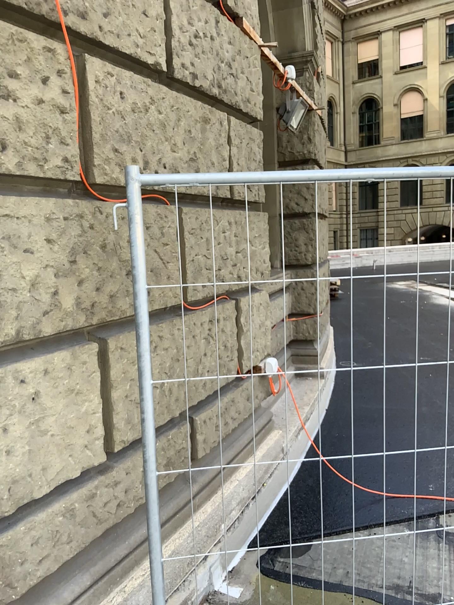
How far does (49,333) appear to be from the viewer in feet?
5.46

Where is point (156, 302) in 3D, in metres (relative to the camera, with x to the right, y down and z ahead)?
(-0.31, 0.01, 2.21)

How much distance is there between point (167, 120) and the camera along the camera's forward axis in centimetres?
224

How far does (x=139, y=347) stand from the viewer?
4.94 ft

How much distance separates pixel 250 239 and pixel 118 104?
1.34 metres

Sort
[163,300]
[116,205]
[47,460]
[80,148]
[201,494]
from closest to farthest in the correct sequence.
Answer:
1. [47,460]
2. [80,148]
3. [116,205]
4. [163,300]
5. [201,494]

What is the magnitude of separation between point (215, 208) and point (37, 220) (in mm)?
1332

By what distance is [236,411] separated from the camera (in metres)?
2.96

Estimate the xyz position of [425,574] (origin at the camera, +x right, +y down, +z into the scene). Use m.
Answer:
(0.99, 1.37, 2.53)

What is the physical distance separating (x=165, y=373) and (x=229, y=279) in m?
0.79

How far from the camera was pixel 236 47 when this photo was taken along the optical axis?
2.89 m

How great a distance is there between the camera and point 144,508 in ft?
7.11

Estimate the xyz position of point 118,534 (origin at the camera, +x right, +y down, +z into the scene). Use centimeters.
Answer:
(-44, 94, 204)

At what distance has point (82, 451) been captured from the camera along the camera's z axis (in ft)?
5.88

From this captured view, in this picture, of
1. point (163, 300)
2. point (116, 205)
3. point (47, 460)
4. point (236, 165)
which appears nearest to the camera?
point (47, 460)

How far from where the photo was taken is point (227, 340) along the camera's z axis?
2.81 m

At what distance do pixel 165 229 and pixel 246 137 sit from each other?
112 cm

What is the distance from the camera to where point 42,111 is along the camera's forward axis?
5.28 feet

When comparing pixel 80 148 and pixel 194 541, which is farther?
pixel 194 541

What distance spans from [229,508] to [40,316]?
5.46 feet

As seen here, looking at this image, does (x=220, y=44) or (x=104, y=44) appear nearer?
(x=104, y=44)

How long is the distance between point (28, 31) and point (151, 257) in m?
0.99

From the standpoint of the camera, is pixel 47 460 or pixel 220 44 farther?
pixel 220 44
